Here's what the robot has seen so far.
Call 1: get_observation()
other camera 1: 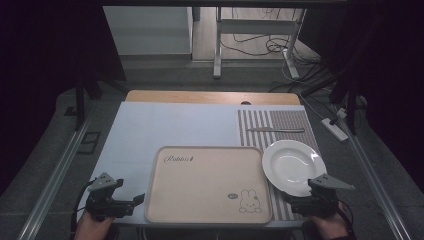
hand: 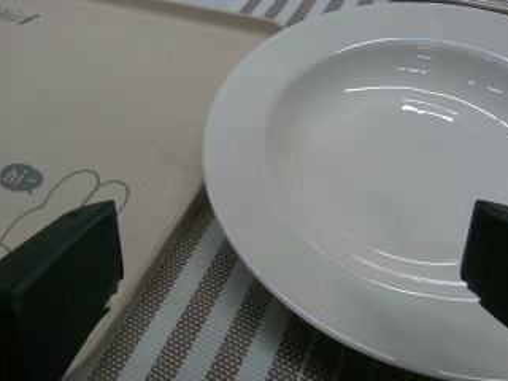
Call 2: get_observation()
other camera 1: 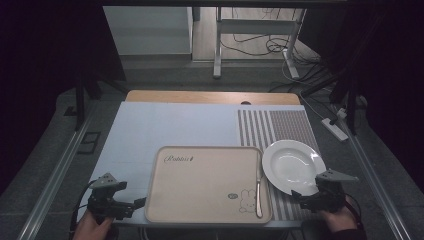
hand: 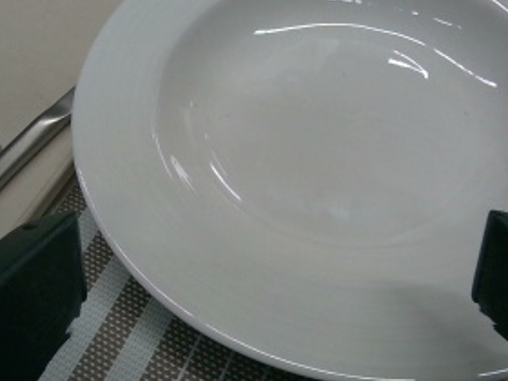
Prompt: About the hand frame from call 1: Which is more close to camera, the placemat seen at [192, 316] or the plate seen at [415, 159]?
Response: Measured from the camera, the closer of the placemat seen at [192, 316] and the plate seen at [415, 159] is the placemat.

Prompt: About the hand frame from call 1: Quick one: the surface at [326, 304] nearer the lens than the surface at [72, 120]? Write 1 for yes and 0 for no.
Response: 1

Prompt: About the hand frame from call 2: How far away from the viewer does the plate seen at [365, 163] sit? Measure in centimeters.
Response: In camera coordinates, the plate seen at [365, 163] has a depth of 16.1 cm.

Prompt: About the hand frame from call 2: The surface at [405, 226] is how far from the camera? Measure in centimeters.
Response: The surface at [405, 226] is at a depth of 14.7 cm.

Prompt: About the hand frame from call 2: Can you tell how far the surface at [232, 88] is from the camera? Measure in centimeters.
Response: The surface at [232, 88] is at a depth of 18.0 cm.

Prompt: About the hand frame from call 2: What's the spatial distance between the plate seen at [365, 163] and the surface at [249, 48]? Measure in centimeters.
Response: As the crow flies, the plate seen at [365, 163] to the surface at [249, 48] is 7.9 cm.

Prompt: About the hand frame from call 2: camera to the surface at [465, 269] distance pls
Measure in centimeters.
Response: In camera coordinates, the surface at [465, 269] has a depth of 12.7 cm.

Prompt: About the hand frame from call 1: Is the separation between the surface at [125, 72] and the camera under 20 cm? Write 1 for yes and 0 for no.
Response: 0

